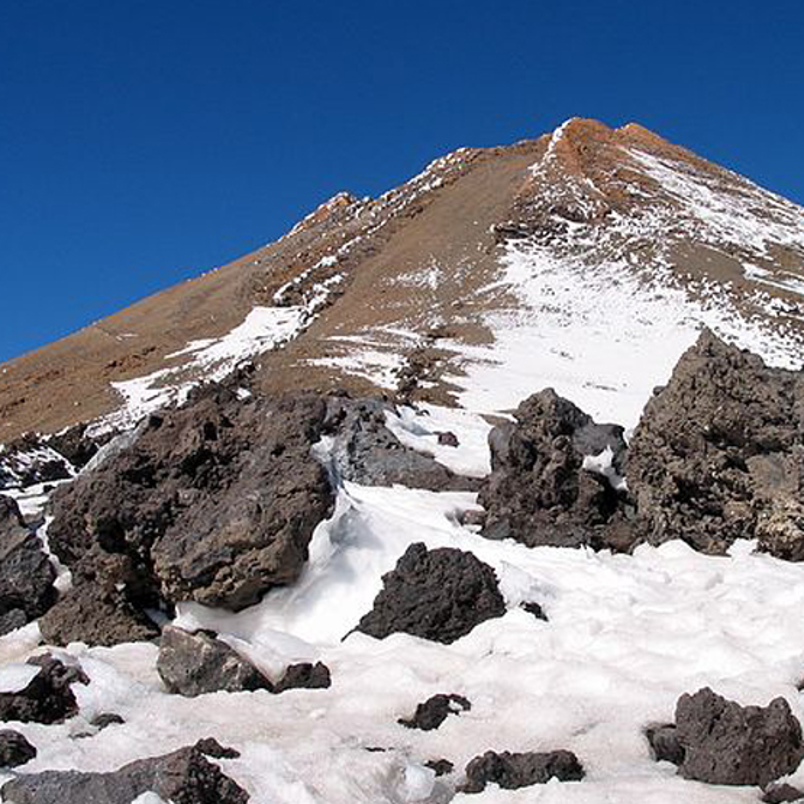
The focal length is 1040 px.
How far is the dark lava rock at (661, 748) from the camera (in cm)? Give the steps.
Opposite edges: (671, 723), (671, 765)
Real span ≈ 23.5 cm
Span in the image = 765 − 723 = 42 px
Distance from the camera = focal length × real span / span in the image = 1040 × 23.5 / 42 = 581.9 cm
